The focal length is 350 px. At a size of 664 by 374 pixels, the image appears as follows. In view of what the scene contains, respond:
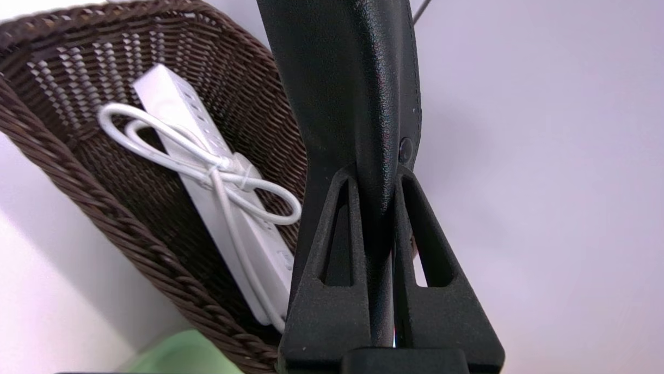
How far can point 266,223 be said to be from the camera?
26.8cm

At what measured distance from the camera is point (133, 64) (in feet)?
0.985

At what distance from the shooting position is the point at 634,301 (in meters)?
0.249

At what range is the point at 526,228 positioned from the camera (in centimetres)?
27.0

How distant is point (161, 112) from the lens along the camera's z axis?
0.953 ft

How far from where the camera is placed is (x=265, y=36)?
325mm

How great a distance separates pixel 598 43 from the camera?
199 millimetres

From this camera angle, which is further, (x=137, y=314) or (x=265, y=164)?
(x=265, y=164)

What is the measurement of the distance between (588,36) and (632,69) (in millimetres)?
31

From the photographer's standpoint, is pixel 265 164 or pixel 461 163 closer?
pixel 461 163

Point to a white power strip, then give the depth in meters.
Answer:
(173, 124), 0.283 meters

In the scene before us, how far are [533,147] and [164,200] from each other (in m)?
0.290

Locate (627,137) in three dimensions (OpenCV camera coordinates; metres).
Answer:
(0.181, -0.030, 0.210)

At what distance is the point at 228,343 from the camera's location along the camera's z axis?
175 mm

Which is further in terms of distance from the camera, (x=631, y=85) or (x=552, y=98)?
(x=552, y=98)

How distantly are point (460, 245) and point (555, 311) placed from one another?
0.301ft

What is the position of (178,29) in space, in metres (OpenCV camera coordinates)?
(-0.136, -0.139, 0.315)
